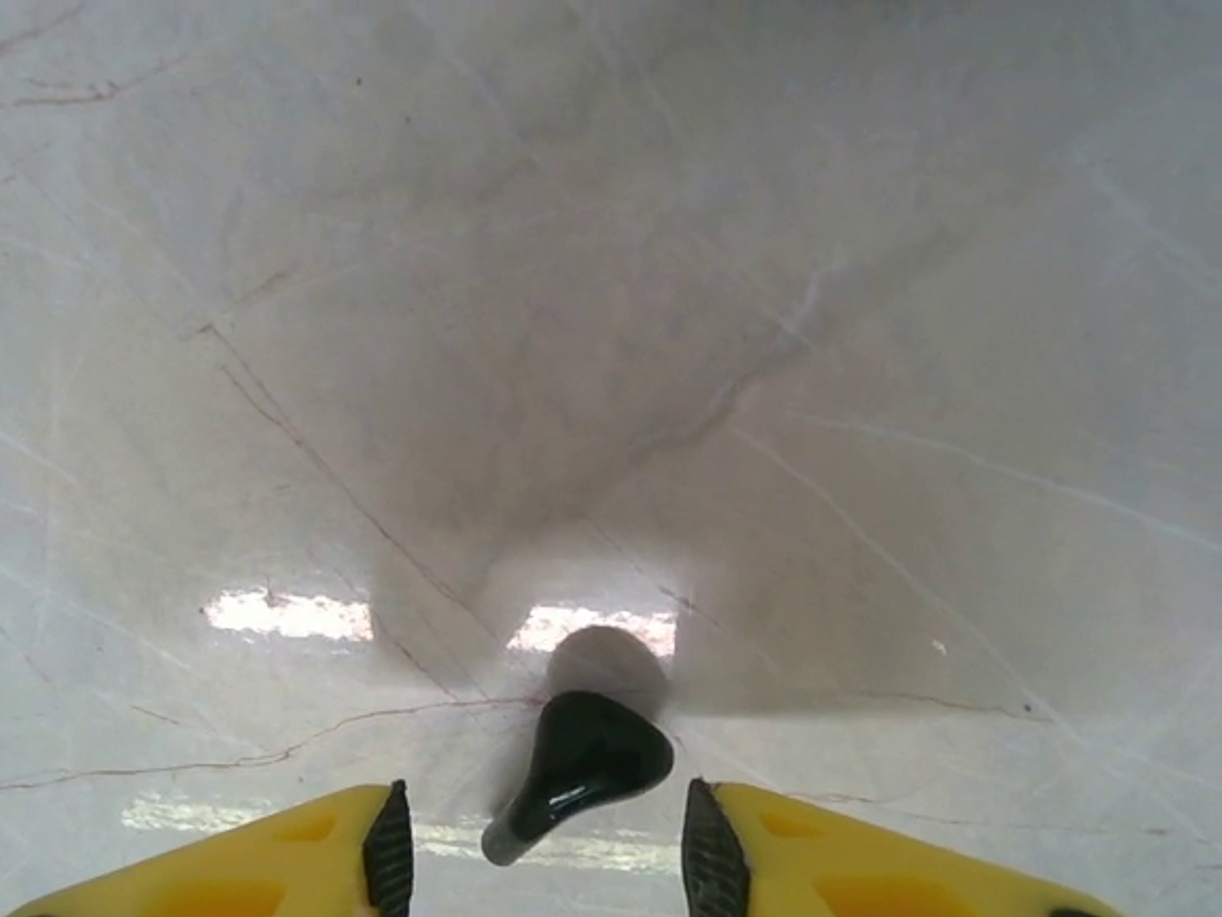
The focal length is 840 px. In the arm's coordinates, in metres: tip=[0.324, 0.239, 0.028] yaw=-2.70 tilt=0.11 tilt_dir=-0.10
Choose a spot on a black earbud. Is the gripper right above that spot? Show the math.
Black earbud: pixel (586, 760)
Going straight down, the gripper lands at: (549, 804)
Error right in the image ≈ 0.004 m
Error up in the image ≈ 0.005 m
Image right, in the arm's axes = (cos(yaw), sin(yaw)) = (cos(-2.70), sin(-2.70)) = (-0.904, -0.427)
Image up, in the arm's axes = (-sin(yaw), cos(yaw)) = (0.427, -0.904)
Move = error right * image right + error up * image up = 0.004 * (-0.904, -0.427) + 0.005 * (0.427, -0.904) = (-0.001, -0.006) m
Goal = tip + move = (0.324, 0.239) + (-0.001, -0.006) = (0.323, 0.233) m
Length of the move = sqrt((-0.001)^2 + (-0.006)^2) = 0.006 m
Lined up (within 0.02 m)? 0.006 < 0.02, so yes
